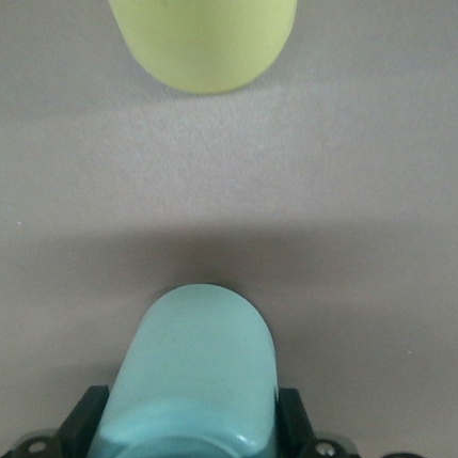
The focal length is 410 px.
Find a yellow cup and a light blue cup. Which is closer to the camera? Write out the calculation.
Yellow cup: pixel (205, 47), depth ≈ 13.6 cm
Light blue cup: pixel (184, 443), depth ≈ 11.1 cm
Comparison: 11.1 < 13.6
Closer: light blue cup
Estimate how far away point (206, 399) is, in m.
0.117
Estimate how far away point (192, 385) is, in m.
0.123
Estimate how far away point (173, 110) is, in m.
0.180
